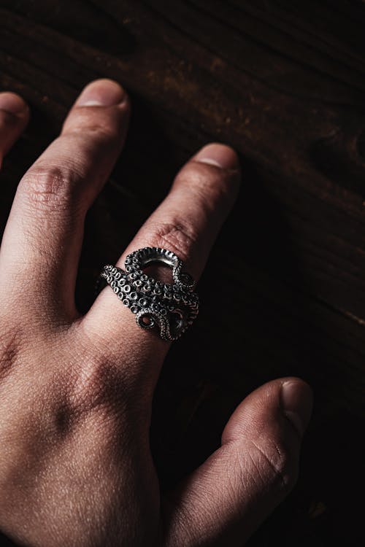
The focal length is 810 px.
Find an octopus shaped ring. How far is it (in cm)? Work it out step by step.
Location: (155, 292)
Edges: (124, 262), (190, 324)
Size in pixels = sqrt((190 - 124)**2 + (324 - 262)**2) = 91 px
True size ~ 2.4 cm
Depth = focal length * true size / size in pixels = 810 * 2.4 / 91 = 21.4 cm
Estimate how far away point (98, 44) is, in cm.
24.5
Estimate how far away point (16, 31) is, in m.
0.246
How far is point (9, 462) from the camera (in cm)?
20.4
